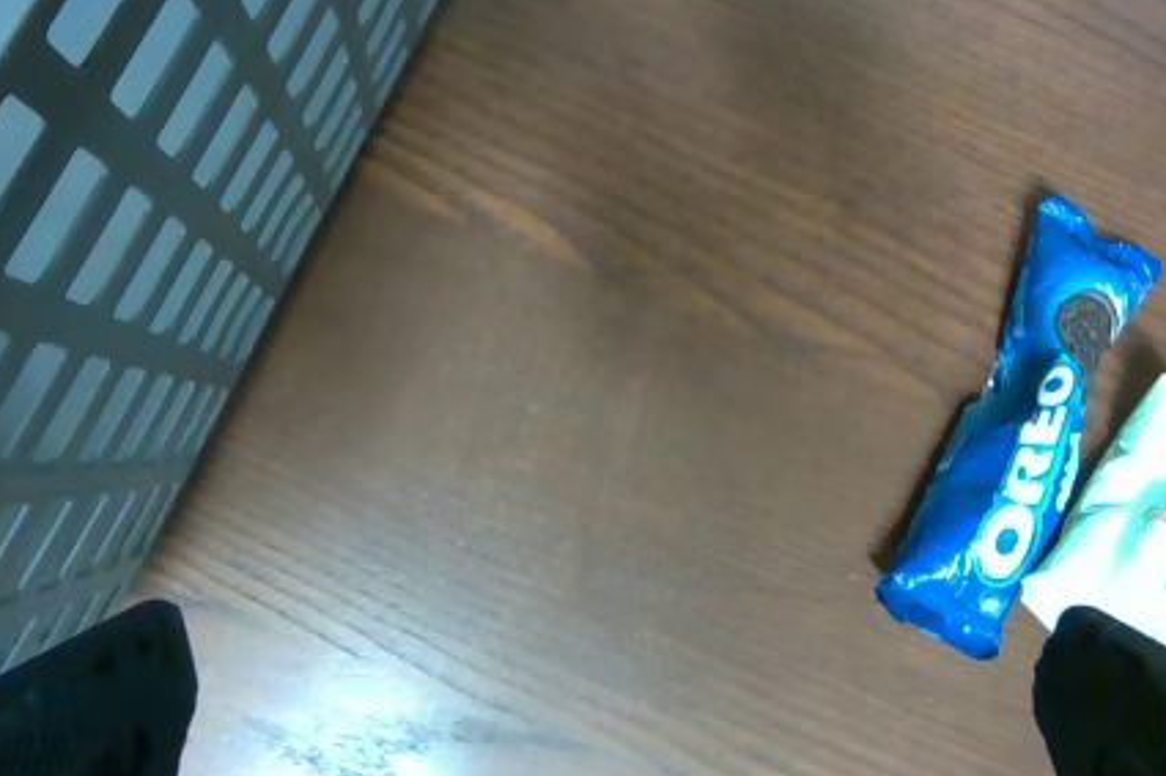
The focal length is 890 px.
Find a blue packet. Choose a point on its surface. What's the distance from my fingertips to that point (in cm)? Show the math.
Where the fingertips would meet: pixel (600, 654), depth ≈ 9.5 cm
Blue packet: pixel (997, 497), depth ≈ 34.2 cm
Forward = object depth − fingertip depth = 34.2 − 9.5 = 24.7 cm
Right of the fingertips ≈ 15.0 cm
Down from the fingertips ≈ 2.7 cm
Total distance = √(forward² + right² + down²) = √(24.7² + 15.0² + 2.7²) = 29.0 cm
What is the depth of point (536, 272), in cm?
37.8
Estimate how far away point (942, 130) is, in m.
0.407
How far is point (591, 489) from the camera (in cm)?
36.7
